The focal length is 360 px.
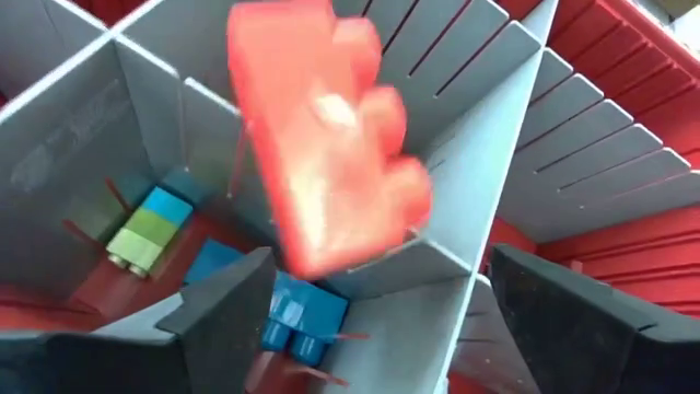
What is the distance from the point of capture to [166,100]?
165 millimetres

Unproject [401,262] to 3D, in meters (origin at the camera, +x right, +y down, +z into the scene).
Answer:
(0.027, 0.034, 0.192)

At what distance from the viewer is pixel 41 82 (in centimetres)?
12.6

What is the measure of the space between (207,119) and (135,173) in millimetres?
101

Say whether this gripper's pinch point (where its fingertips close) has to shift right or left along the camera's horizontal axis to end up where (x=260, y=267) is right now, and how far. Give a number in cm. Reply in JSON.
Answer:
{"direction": "left", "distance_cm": 3.4}

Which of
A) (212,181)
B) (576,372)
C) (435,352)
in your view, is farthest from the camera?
(212,181)

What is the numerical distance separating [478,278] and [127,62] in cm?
18.4

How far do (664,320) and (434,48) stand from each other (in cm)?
27.5

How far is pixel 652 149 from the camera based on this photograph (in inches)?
10.70

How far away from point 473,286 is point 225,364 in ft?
0.414

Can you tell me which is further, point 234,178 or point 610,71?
point 610,71

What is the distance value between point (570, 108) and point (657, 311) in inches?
10.35

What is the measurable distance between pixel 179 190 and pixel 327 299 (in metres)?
0.144

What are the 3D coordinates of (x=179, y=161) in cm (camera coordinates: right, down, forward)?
(-10.8, -2.4, 22.1)

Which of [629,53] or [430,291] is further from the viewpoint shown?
[629,53]

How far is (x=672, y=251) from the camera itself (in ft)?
0.939

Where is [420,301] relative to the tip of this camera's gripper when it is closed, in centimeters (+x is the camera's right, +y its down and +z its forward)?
(2.8, 3.8, 8.9)

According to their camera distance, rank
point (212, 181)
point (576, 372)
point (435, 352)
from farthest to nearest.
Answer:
point (212, 181), point (435, 352), point (576, 372)

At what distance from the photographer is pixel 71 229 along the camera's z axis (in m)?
0.200

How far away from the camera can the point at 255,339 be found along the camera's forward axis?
9.1 centimetres

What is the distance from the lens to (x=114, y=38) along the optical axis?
140mm

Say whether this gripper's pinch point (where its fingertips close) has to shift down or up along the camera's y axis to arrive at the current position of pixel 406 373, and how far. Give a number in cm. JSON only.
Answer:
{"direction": "down", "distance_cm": 6.5}

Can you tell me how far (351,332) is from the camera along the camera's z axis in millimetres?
265

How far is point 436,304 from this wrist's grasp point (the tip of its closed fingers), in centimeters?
8.5

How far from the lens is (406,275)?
20.5 cm

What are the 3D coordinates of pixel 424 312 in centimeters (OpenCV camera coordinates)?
(3.8, 5.9, 18.7)

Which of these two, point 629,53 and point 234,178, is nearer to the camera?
point 234,178
